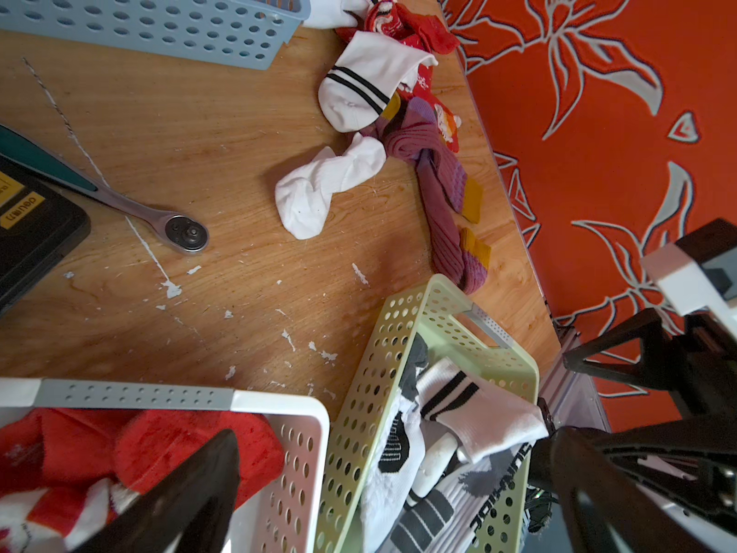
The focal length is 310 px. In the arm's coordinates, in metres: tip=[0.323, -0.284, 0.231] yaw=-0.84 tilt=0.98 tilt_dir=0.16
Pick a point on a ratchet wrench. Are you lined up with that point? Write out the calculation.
Ratchet wrench: pixel (137, 205)
Where the gripper would land if lowered straight down: (266, 408)
Gap right in the image ≈ -0.086 m
Gap up in the image ≈ 0.129 m
Image right, in the arm's axes = (cos(yaw), sin(yaw)) = (cos(-0.84), sin(-0.84)) = (0.667, -0.745)
Image up, in the arm's axes = (-sin(yaw), cos(yaw)) = (0.745, 0.667)
Move = gap right * image right + gap up * image up = -0.086 * (0.667, -0.745) + 0.129 * (0.745, 0.667) = (0.039, 0.150) m
Target = tip + move = (0.323, -0.284) + (0.039, 0.150) = (0.362, -0.134) m
Length of the move = sqrt(0.039^2 + 0.150^2) = 0.155 m
Lined up (within 0.02 m)? 0.155 >= 0.02, so no
